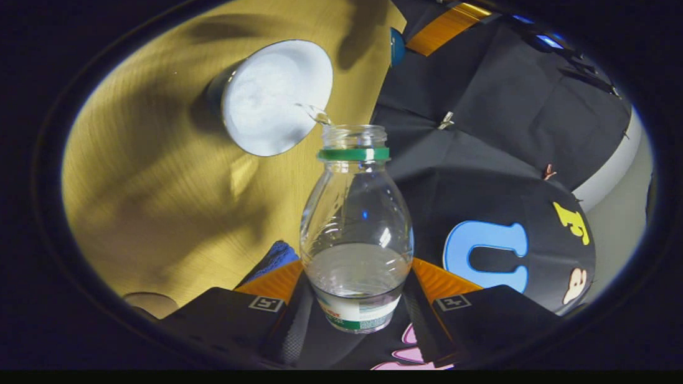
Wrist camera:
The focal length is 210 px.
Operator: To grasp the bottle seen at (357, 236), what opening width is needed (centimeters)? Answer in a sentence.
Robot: The bottle seen at (357, 236) measures 5.8 centimeters across.
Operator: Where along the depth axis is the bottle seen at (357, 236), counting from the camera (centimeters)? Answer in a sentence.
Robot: Relative to the camera, the bottle seen at (357, 236) sits at a depth of 9.5 centimeters.
